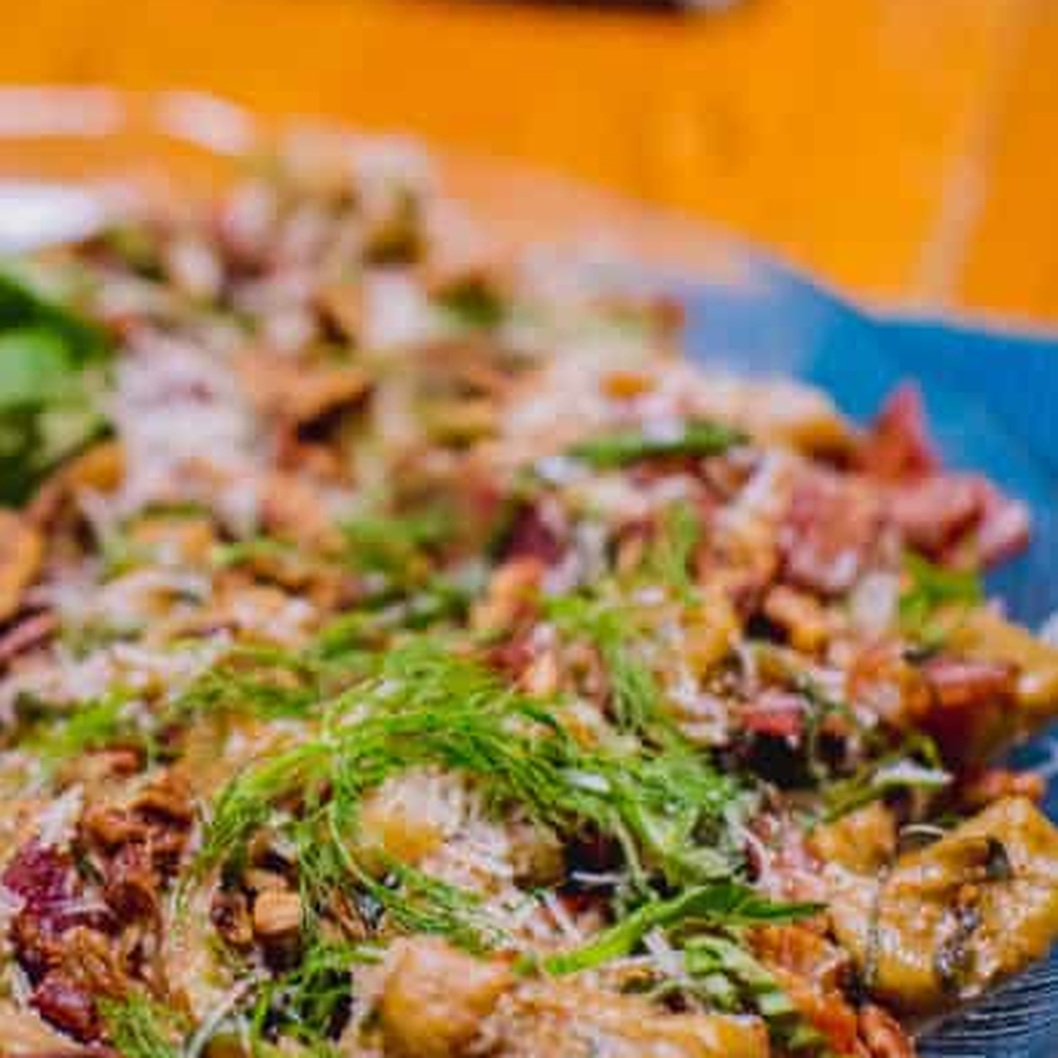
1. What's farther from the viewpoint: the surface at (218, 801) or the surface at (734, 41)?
the surface at (734, 41)
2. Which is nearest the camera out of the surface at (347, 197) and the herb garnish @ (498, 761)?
the herb garnish @ (498, 761)
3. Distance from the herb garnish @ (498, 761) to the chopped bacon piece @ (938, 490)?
about 8.8 cm
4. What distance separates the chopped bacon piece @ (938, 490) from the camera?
about 52.6 cm
